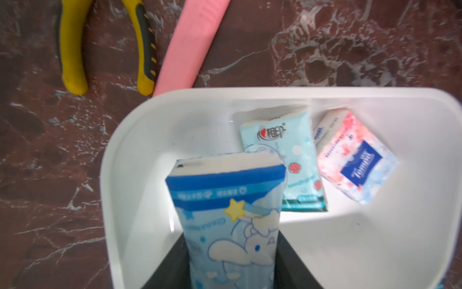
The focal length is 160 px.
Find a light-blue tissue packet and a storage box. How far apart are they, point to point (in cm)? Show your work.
Light-blue tissue packet: at (225, 190), depth: about 6.5 cm
Storage box: at (109, 162), depth: about 8.4 cm
Gap across the image: about 6.1 cm
Depth gap = 8.4 - 6.5 = 1.9 cm
Total distance = sqrt(gap across the image^2 + depth gap^2) = sqrt(6.1^2 + 1.9^2) = 6.4 cm
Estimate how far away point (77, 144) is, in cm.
13.8
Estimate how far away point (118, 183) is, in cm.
9.2
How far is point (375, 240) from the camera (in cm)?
16.8
